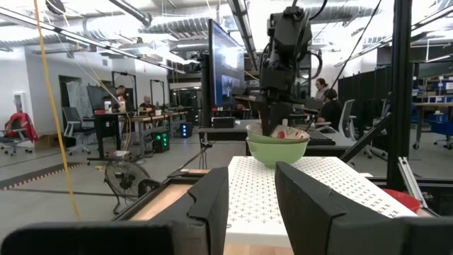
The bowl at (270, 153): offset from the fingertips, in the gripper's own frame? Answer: right 6.1 centimeters, down 11.7 centimeters, forward 26.0 centimeters
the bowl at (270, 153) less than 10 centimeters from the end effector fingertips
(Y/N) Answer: N
